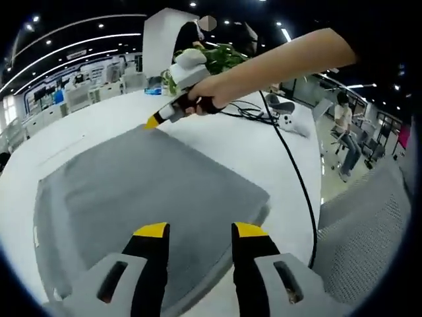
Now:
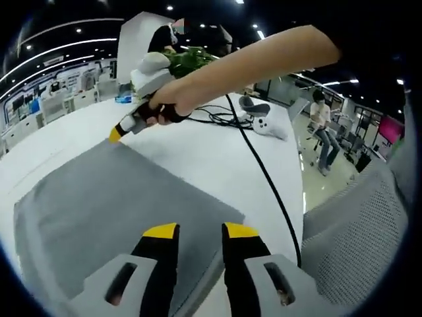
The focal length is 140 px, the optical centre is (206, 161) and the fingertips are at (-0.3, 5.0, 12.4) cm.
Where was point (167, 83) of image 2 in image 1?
[205, 78]
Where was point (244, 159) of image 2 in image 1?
[270, 151]
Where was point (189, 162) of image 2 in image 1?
[222, 149]
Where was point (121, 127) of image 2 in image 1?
[160, 115]
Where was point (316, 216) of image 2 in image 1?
[333, 207]
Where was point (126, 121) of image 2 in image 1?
[165, 110]
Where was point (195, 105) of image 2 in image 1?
[231, 99]
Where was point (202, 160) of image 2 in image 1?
[233, 149]
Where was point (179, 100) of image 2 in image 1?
[216, 93]
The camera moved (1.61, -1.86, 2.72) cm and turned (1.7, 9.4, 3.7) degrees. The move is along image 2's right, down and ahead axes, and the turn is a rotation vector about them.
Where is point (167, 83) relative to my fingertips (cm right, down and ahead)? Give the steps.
Same point in image 1: (205, 78)
Lens distortion: too large to triangulate
Estimated depth ≈ 20.6 cm
Right of the camera ≈ -6.8 cm
Down from the camera ≈ -13.2 cm
From the fingertips = (right, down, depth) - fingertips = (-6.8, -13.2, 20.6) - (-0.3, 5.0, 12.4) = (-6.5, -18.2, 8.2) cm
If I closed now, would that point be between the fingertips? no
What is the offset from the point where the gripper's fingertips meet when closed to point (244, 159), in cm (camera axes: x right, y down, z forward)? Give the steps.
Same point in image 1: (270, 151)
Lens distortion: small
Without the rotation = (270, 151) rotated by (-1.7, -9.4, -3.7) degrees = (243, 152)
Parallax in y = 152 - 159 = -7 px, too small to triangulate
Estimated depth ≈ 30.9 cm
Right of the camera = (x - centre x) × depth / focal length = (244 - 206) × 30.9 / 140 = 8.4 cm
Down from the camera = (y - centre y) × depth / focal length = (159 - 161) × 30.9 / 140 = -0.4 cm
From the fingertips = (right, down, depth) - fingertips = (8.4, -0.4, 30.9) - (-0.3, 5.0, 12.4) = (8.7, -5.4, 18.5) cm
If I closed now, would that point be between the fingertips? no
